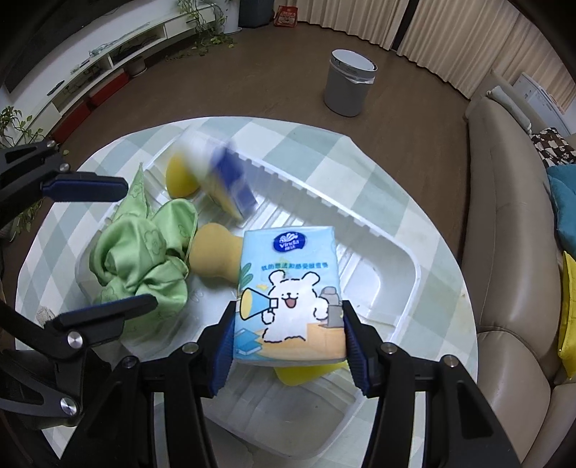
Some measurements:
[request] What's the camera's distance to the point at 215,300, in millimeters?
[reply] 170 millimeters
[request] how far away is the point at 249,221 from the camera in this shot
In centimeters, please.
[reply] 19.7 centimeters
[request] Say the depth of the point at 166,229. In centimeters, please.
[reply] 13.7 centimeters
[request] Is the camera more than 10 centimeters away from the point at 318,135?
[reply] yes
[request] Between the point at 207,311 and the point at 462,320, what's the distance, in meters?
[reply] 0.264 meters
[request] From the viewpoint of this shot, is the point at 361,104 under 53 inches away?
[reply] yes
